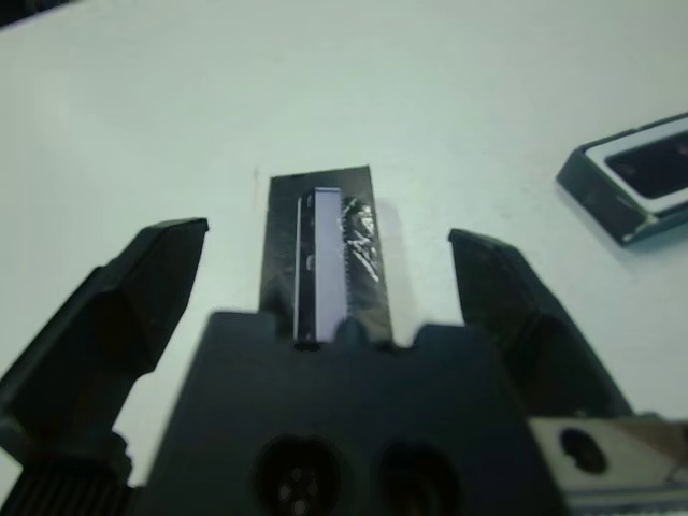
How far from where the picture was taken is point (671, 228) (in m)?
0.15

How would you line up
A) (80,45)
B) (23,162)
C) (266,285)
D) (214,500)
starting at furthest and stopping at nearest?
(80,45) → (23,162) → (266,285) → (214,500)

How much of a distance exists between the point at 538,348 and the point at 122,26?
0.51 meters

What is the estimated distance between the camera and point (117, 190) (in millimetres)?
225

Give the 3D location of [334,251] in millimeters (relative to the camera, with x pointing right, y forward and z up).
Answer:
(3, 137, 4)

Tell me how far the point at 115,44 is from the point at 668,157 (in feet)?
1.61

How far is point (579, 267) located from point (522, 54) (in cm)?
19.1

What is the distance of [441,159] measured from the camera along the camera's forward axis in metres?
0.19

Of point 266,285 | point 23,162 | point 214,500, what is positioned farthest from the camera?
point 23,162

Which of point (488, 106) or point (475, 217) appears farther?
point (488, 106)

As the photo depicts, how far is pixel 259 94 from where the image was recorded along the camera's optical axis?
25.8cm

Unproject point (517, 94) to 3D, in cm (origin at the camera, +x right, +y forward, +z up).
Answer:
(13.0, 21.7, 11.4)

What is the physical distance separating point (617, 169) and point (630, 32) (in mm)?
200

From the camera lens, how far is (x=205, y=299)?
165 millimetres

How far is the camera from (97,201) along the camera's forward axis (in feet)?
0.73

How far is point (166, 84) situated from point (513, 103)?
29.1 cm

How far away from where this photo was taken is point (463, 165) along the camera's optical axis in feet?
0.62

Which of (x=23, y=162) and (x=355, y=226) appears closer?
(x=355, y=226)

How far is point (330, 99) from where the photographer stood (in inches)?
9.47

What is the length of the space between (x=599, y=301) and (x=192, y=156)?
0.831 feet

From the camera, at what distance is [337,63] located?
0.867 feet

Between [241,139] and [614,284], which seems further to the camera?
[241,139]

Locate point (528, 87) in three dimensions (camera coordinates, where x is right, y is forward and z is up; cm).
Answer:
(14.0, 21.9, 12.0)
